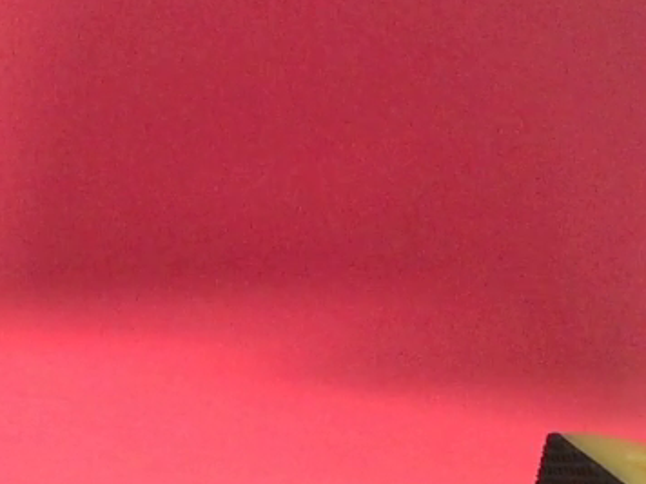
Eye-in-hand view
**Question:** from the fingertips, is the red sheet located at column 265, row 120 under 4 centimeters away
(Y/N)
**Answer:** N

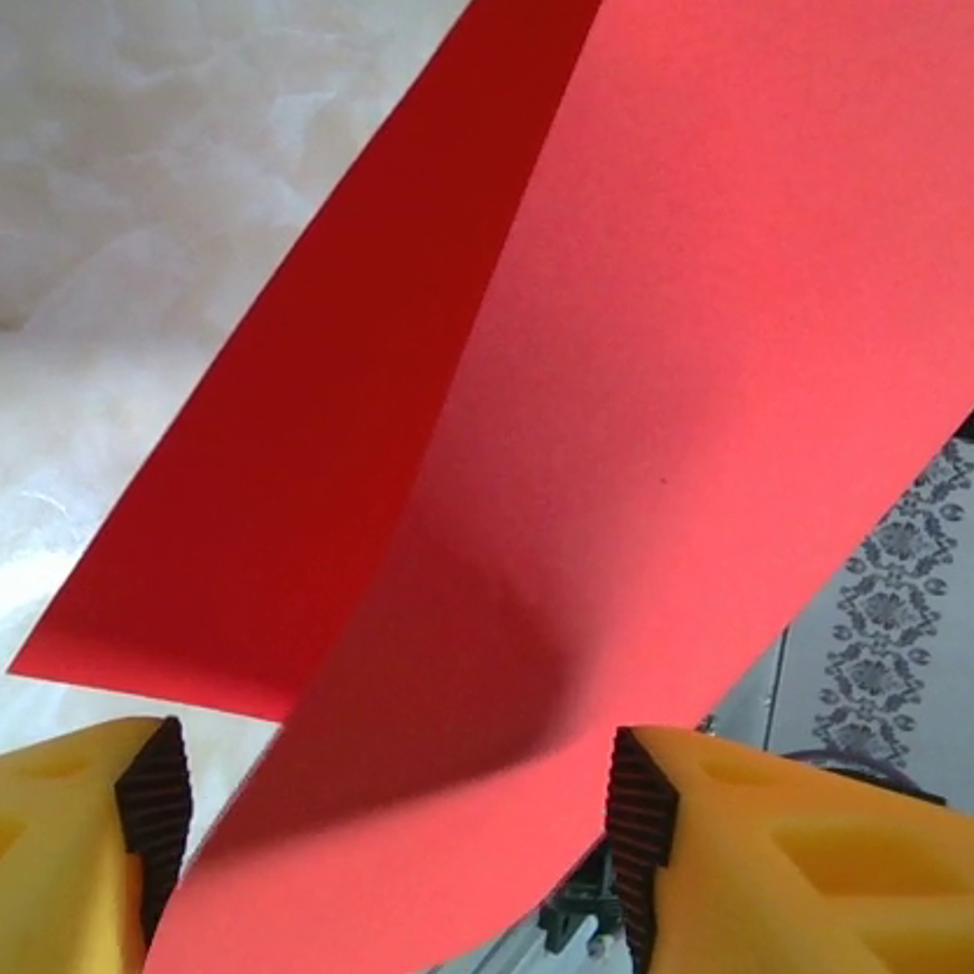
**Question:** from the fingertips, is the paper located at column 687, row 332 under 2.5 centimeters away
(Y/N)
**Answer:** N

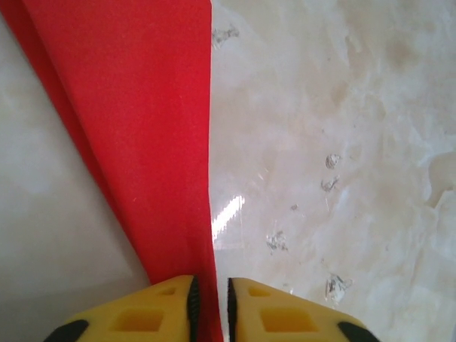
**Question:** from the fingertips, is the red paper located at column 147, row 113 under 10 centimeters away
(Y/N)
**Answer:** Y

